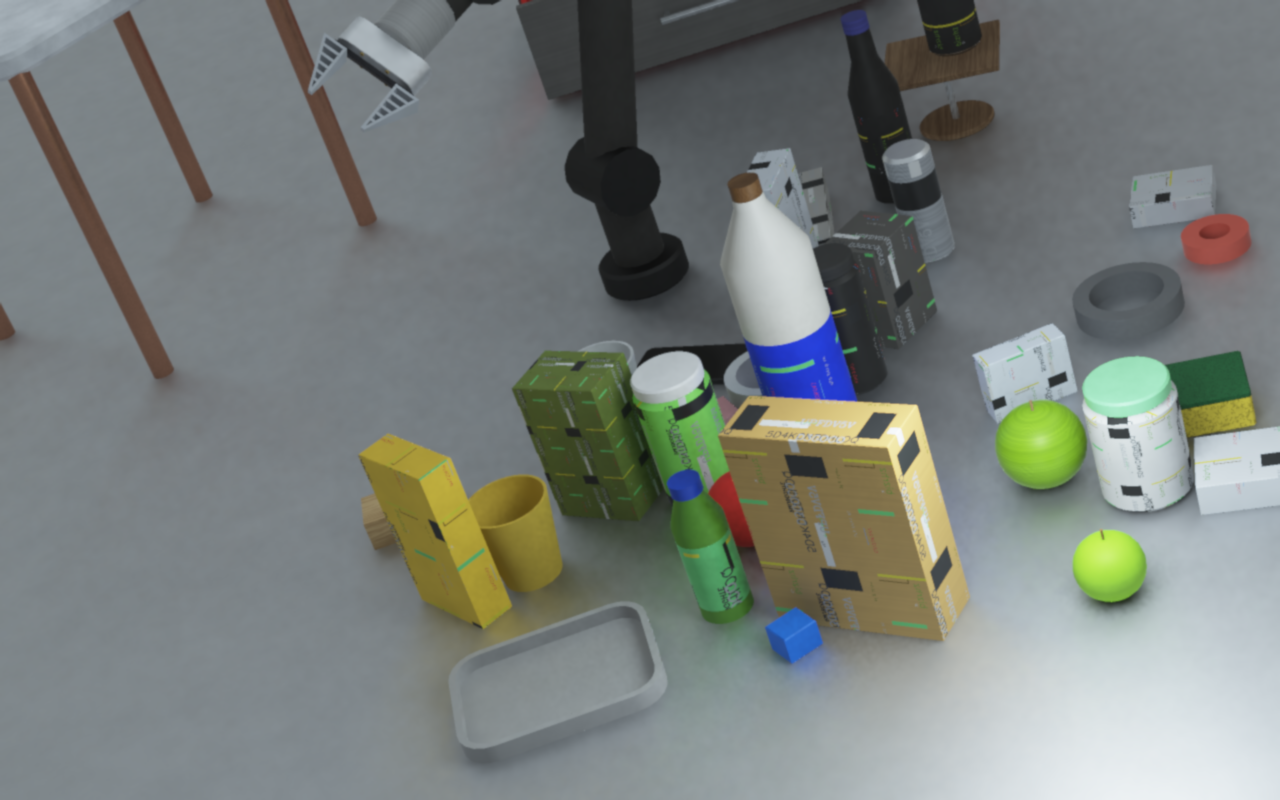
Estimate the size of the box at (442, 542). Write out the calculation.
Physical size ≈ 20.1 cm
Edges: (395, 436), (479, 627)
Size in the image = √((479 − 395)² + (627 − 436)²) = 209 px
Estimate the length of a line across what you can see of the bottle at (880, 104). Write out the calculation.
Physical size ≈ 5.9 cm
Edges: (852, 112), (901, 99)
Size in the image = √((901 − 852)² + (112 − 99)²) = 51 px
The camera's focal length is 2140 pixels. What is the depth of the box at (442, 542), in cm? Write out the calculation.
Distance from the camera = focal length × physical size ÷ size in the image = 2140 × 20.1 ÷ 209 = 205.8 cm
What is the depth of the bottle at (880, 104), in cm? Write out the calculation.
Distance from the camera = focal length × physical size ÷ size in the image = 2140 × 5.9 ÷ 51 = 247.6 cm
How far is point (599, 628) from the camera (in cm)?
200.3
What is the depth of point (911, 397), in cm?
218.0
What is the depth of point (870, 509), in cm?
179.3
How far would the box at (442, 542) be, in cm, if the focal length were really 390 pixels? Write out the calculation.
Distance from the camera = focal length × physical size ÷ size in the image = 390 × 20.1 ÷ 209 = 37.5 cm
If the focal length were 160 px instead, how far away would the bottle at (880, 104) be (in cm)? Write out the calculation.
Distance from the camera = focal length × physical size ÷ size in the image = 160 × 5.9 ÷ 51 = 18.5 cm
